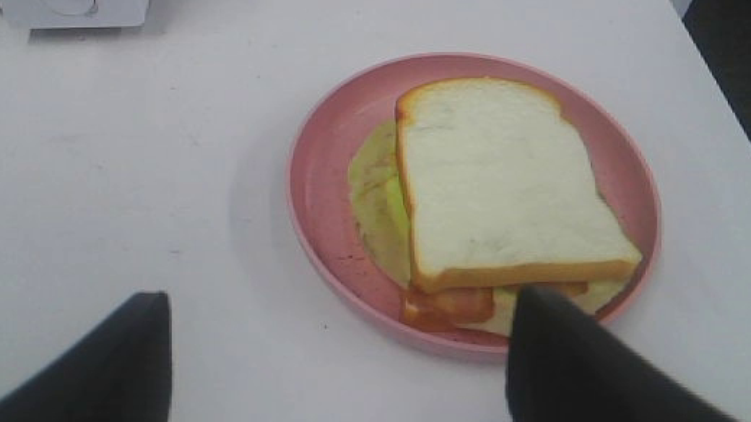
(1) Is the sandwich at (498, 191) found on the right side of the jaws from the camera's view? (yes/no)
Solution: yes
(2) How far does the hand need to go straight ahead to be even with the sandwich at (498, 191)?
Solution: Something like 23.9 cm.
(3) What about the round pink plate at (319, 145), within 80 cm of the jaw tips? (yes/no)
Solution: yes
